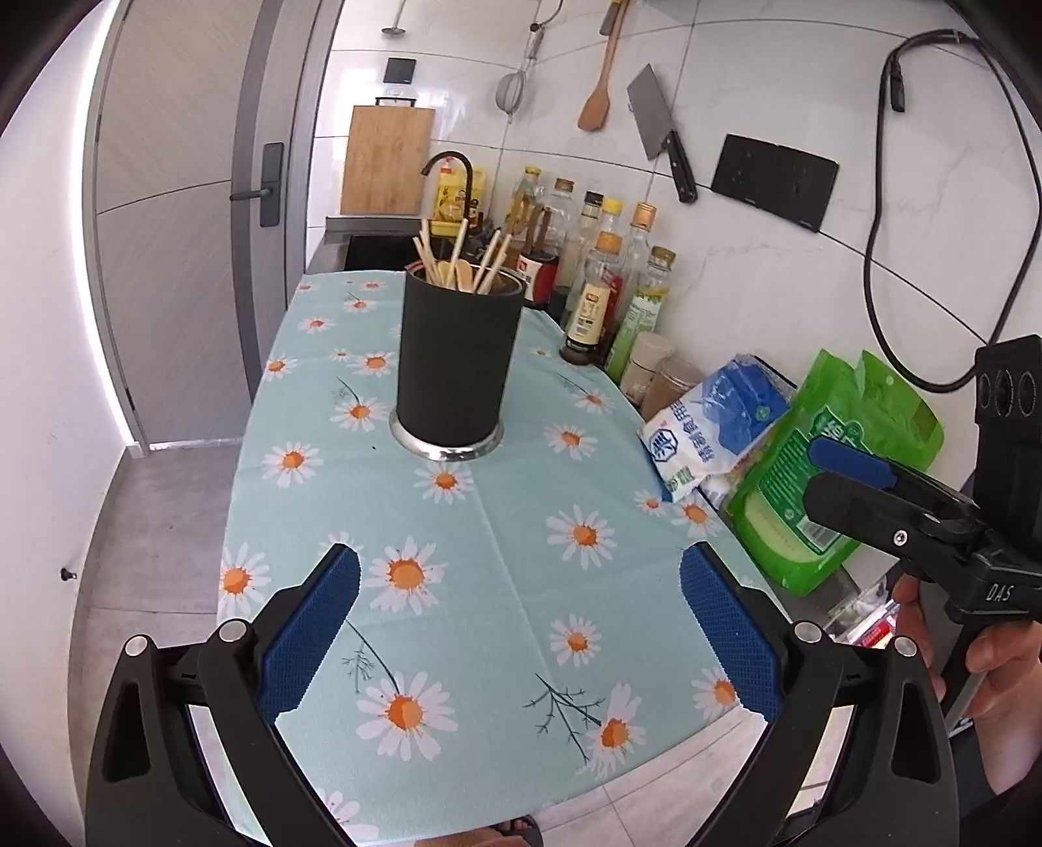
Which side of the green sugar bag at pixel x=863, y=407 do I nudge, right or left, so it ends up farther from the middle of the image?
left

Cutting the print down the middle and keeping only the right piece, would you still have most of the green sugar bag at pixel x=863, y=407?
yes

